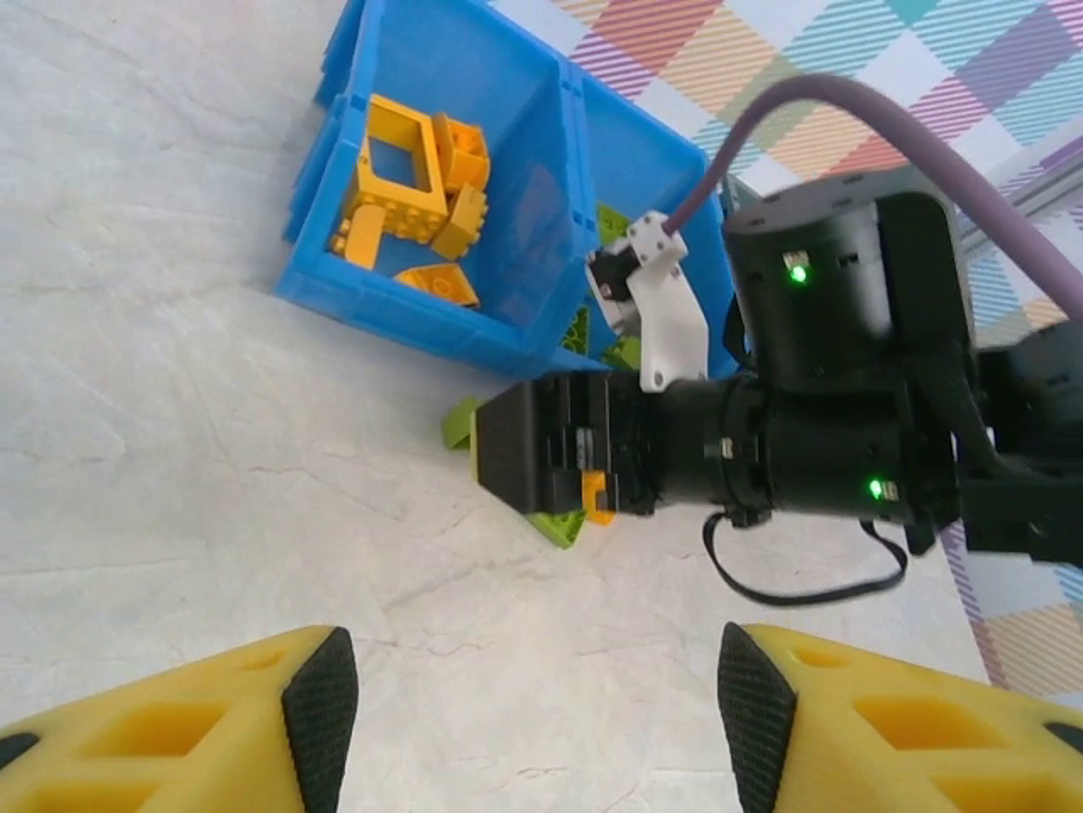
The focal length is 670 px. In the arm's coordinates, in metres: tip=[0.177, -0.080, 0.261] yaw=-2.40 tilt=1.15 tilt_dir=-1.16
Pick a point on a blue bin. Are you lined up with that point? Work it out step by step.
Blue bin: at (569, 148)
Spot straight below the gripper: (165, 780)
Error right in the picture ≈ 0.122 m
Error up in the picture ≈ 0.361 m
Picture right, in the arm's axes = (cos(yaw), sin(yaw)) = (cos(-2.40), sin(-2.40)) = (-0.737, -0.675)
Picture up, in the arm's axes = (-sin(yaw), cos(yaw)) = (0.675, -0.737)
Move = error right × picture right + error up × picture up = 0.122 × (-0.737, -0.675) + 0.361 × (0.675, -0.737) = (0.154, -0.348) m
New position = tip + move = (0.177, -0.080) + (0.154, -0.348) = (0.331, -0.428) m
Length of the move = √(0.154² + (-0.348)²) = 0.381 m
Lined up (within 0.02 m)? 0.381 ≥ 0.02, so no
